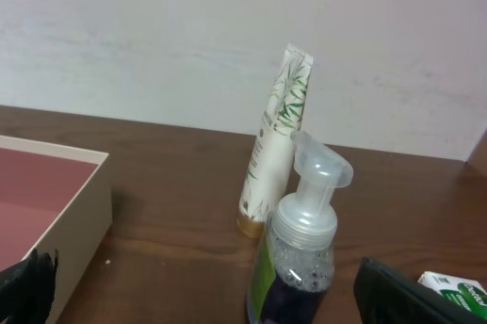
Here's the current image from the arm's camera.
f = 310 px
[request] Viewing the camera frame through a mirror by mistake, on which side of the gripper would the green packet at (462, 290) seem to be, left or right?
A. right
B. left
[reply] B. left
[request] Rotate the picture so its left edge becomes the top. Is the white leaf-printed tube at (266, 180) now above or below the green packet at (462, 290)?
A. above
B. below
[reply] A. above
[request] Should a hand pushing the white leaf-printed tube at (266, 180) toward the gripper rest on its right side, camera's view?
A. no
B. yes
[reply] B. yes
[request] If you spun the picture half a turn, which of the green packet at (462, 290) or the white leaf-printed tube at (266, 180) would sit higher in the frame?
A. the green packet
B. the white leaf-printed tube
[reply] A. the green packet
